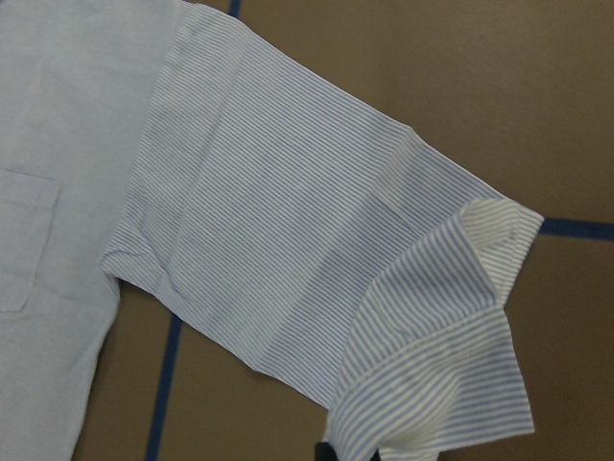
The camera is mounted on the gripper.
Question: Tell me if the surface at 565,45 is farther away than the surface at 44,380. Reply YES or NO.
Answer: NO

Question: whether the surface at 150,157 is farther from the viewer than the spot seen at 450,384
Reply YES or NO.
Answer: YES

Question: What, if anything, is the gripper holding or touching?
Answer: Part of the garment

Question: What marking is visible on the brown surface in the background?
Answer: The brown surface is marked with dark blue lines.

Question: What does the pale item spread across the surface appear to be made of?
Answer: It appears to be made of thin woven fabric.

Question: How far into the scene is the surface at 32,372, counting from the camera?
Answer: The surface at 32,372 sits about 32.6 centimetres away.

